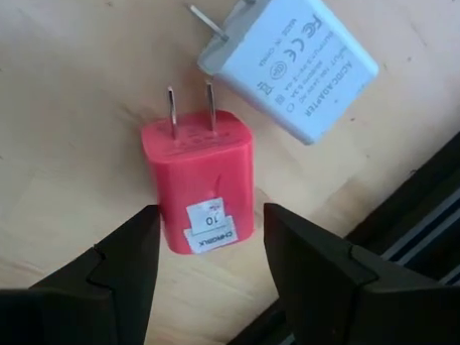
1. Relative move from jaws to the white plug adapter located at [290, 56], in m?
right by 0.021, up by 0.052 and forward by 0.010
2. tool tip to the red plug adapter located at [199, 168], in tool frame
In m, please.
left by 0.007, up by 0.019 and forward by 0.000
3. For the black frame rail located at [431, 219], what's the left/right correction for the gripper, in m?
right by 0.107
4. Measured only along the gripper's pointing direction, how far away from the fingertips is the black frame rail located at [431, 219], in m?
0.042
